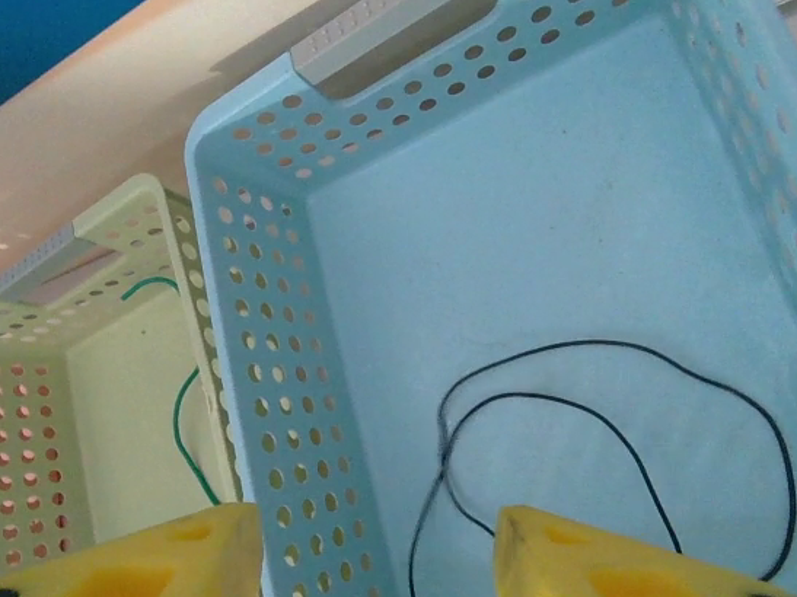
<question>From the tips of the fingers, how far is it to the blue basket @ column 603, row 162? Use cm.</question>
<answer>20.6</answer>
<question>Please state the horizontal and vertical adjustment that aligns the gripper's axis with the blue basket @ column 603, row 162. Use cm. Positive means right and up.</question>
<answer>(9.6, 2.5)</answer>
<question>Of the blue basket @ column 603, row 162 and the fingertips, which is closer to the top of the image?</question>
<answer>the blue basket @ column 603, row 162</answer>
